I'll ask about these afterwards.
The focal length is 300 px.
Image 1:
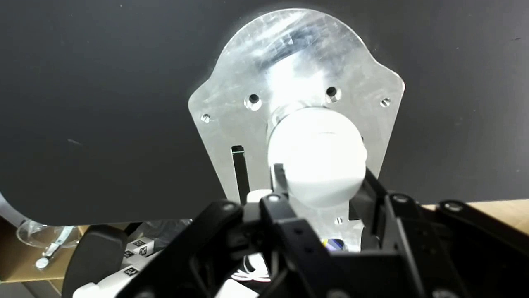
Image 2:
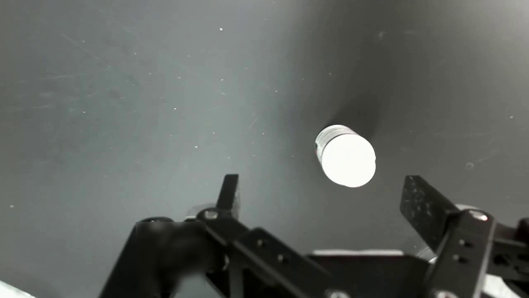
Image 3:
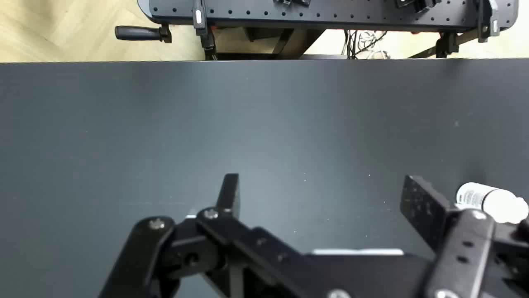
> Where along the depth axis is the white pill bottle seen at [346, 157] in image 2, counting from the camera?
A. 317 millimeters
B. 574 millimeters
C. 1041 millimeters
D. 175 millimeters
A.
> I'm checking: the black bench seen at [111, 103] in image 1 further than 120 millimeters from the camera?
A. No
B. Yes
B.
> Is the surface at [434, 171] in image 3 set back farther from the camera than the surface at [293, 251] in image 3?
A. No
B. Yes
B.
